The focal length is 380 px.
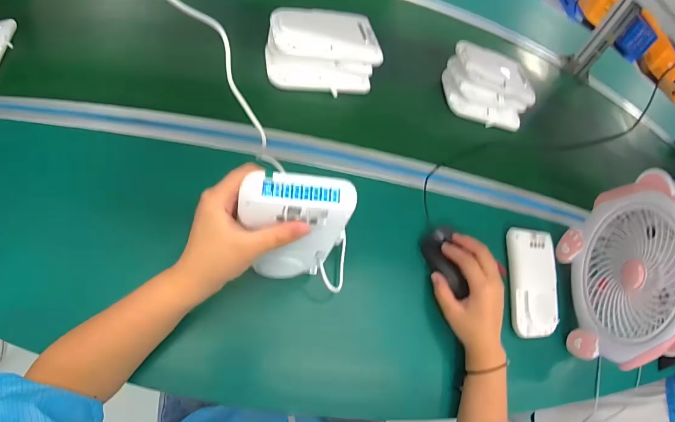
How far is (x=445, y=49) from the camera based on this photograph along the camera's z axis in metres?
0.68

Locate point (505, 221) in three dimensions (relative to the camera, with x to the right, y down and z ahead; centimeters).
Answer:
(25.7, 1.5, 52.6)

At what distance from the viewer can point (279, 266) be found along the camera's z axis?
377 millimetres

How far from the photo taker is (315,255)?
36.8 centimetres

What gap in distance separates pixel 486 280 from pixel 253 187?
0.28 meters

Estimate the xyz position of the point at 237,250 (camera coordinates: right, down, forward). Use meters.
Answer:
(-0.080, 0.032, 0.295)

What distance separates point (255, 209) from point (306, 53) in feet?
0.89

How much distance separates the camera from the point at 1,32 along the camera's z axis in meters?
0.41

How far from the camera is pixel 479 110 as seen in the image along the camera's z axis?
0.59 m

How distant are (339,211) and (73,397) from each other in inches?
11.16

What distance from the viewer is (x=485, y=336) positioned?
401mm

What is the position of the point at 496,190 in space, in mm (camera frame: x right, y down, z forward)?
(242, -29, 527)

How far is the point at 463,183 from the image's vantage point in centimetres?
50.4

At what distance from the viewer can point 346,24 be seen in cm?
49.7

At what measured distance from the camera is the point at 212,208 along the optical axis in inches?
11.72
